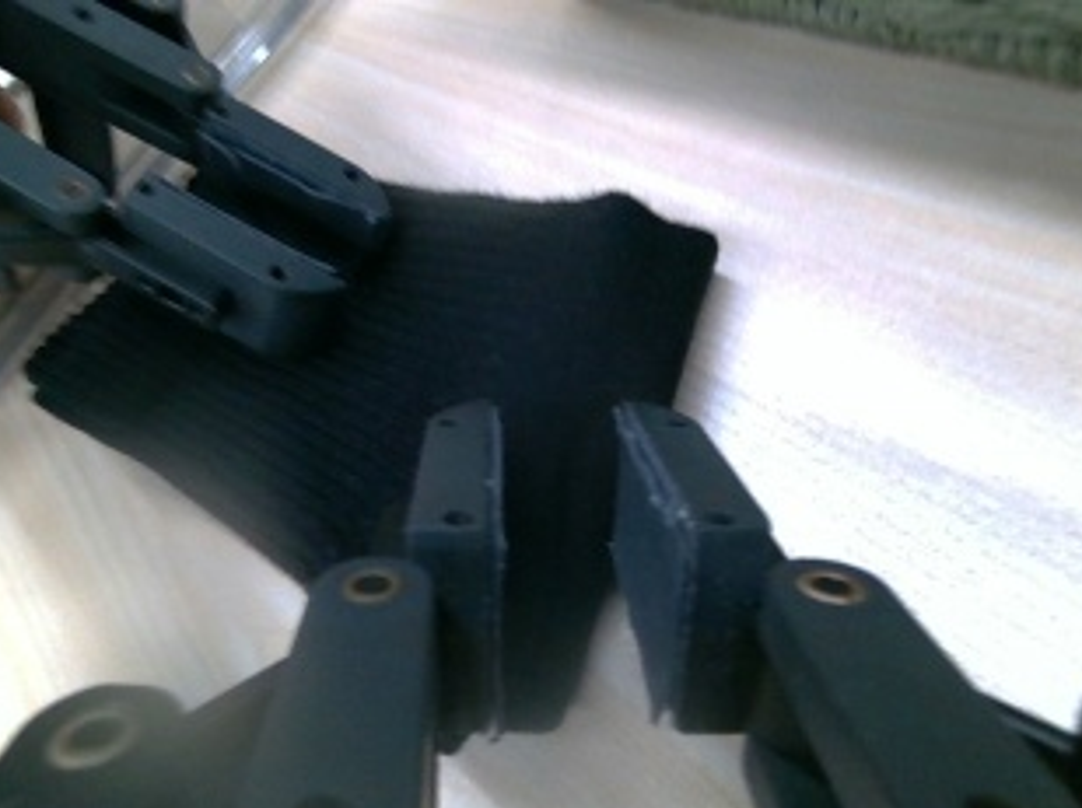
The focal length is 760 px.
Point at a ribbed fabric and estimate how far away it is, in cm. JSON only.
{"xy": [523, 306], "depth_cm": 12.6}
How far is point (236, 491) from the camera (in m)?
0.156
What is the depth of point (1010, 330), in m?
0.110
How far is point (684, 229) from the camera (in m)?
0.129
